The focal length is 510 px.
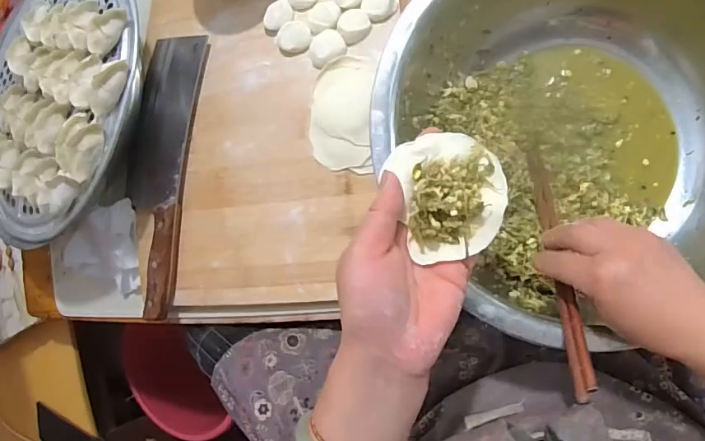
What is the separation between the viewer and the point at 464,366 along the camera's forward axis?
453 mm

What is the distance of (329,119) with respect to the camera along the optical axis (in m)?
0.495

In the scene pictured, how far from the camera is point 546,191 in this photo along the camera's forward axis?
1.309ft

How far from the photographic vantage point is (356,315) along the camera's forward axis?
0.275m

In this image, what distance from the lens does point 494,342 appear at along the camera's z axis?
469 mm

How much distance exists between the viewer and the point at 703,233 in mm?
366

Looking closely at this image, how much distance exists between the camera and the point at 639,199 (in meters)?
0.418

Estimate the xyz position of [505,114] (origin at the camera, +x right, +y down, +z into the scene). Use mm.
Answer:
(136, -95, 432)

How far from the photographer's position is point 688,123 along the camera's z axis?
1.297 ft

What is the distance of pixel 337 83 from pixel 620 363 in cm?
37.7

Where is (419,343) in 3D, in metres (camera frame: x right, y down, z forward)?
(0.035, 0.069, 0.278)

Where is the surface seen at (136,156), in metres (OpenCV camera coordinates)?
(-0.261, -0.064, 0.558)

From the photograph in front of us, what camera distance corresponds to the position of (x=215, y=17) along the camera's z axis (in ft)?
1.807
